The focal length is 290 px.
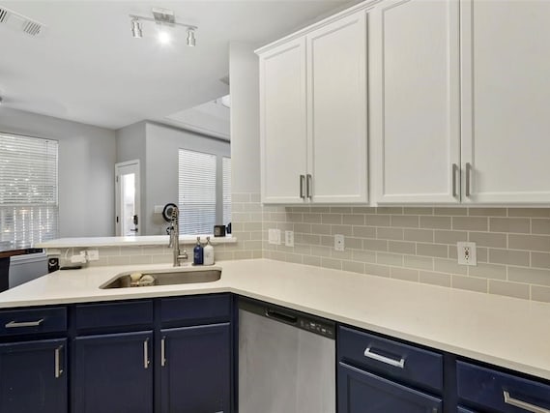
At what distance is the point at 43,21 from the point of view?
2.10 m

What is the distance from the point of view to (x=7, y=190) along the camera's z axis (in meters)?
3.90

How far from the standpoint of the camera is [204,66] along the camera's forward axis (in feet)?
9.27

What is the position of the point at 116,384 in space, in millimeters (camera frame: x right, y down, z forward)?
(-837, 939, 1548)

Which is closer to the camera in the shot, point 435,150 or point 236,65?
point 435,150

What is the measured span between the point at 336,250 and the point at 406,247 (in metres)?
0.46

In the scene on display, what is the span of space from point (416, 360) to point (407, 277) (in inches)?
28.2

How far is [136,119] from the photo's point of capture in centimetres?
451

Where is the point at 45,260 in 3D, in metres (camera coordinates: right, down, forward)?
(-3.34, 0.79, 4.28)

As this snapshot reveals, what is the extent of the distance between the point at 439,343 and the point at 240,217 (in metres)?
1.68

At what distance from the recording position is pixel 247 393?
1597mm

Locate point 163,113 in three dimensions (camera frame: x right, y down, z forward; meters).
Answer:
(-1.61, -1.34, 4.23)

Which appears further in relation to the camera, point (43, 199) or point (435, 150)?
point (43, 199)

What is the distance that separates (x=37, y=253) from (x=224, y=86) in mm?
3550

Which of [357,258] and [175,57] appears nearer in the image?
[357,258]

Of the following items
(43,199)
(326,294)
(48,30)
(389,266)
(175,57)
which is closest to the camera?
(326,294)

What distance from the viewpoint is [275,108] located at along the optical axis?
1.91m

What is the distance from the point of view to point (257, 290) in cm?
156

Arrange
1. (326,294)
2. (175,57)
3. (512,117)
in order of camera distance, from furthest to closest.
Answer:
(175,57) → (326,294) → (512,117)

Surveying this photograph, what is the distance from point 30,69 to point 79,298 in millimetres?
2597

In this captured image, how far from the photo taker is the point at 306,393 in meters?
1.33

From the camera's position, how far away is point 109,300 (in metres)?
1.52

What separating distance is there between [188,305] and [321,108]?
4.40 ft
